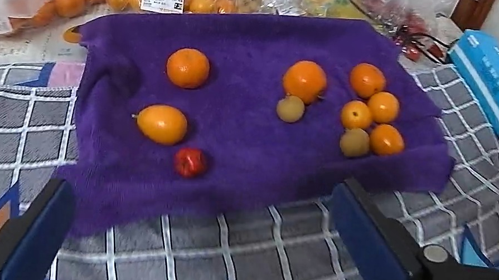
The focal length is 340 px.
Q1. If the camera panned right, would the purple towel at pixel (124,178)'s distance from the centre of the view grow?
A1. yes

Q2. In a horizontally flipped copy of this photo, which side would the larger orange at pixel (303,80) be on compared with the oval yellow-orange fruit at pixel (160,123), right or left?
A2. left

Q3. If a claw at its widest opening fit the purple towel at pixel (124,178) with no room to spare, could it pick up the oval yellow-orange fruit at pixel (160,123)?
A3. yes

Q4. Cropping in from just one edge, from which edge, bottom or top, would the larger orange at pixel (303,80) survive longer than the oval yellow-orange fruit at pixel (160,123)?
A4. bottom

